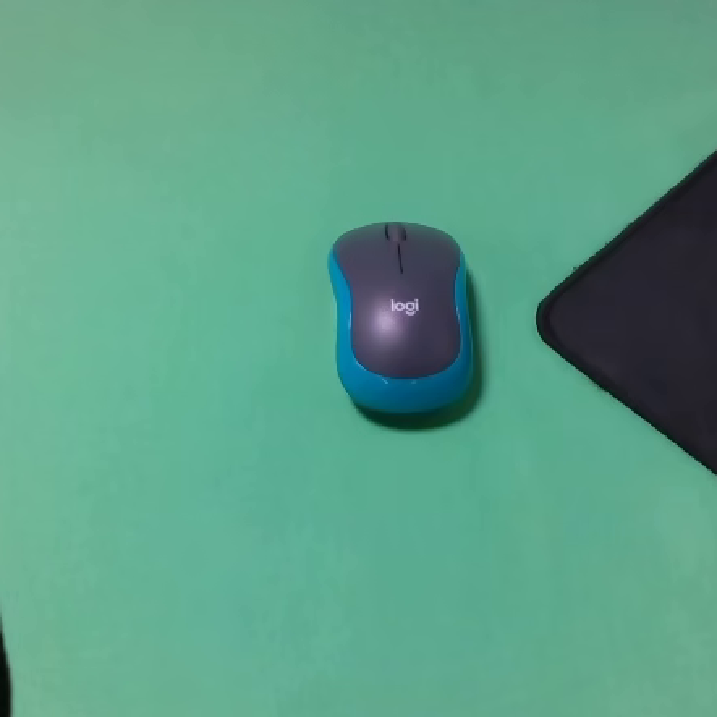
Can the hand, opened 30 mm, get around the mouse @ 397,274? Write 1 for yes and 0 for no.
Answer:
0
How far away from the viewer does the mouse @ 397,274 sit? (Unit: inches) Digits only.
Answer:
15.5
